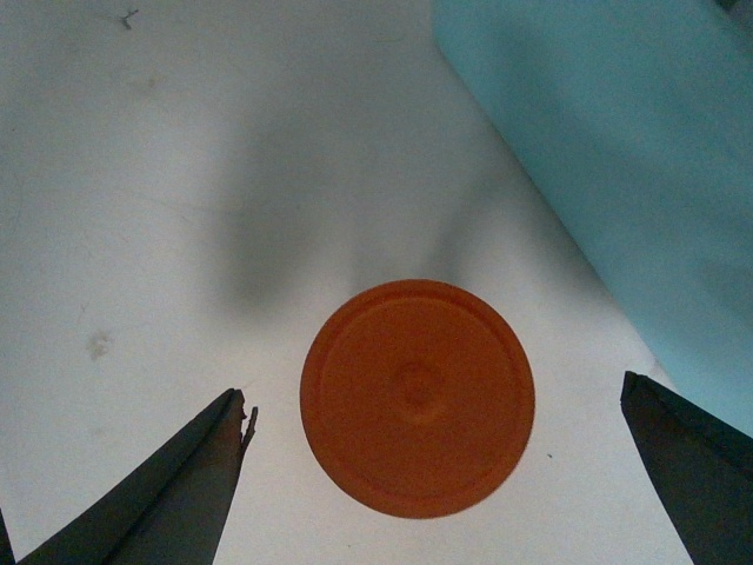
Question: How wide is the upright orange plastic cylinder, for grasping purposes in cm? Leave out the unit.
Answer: 4.7

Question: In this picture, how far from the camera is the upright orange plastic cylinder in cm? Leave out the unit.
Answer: 9.3

